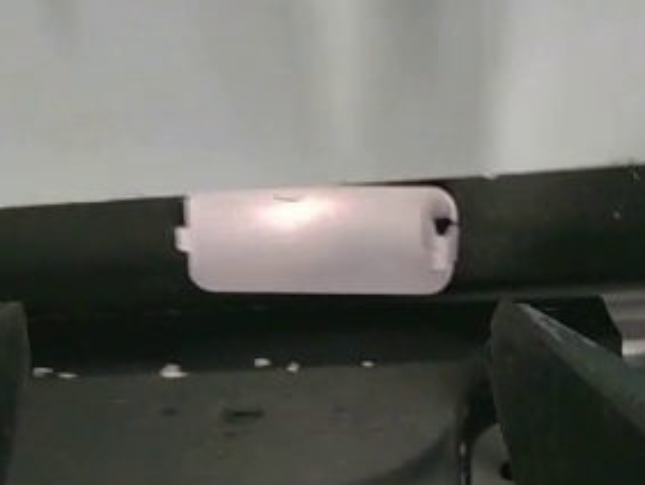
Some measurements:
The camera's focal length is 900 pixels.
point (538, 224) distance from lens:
19 centimetres.
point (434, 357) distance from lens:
20 centimetres.
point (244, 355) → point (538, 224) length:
7 centimetres.
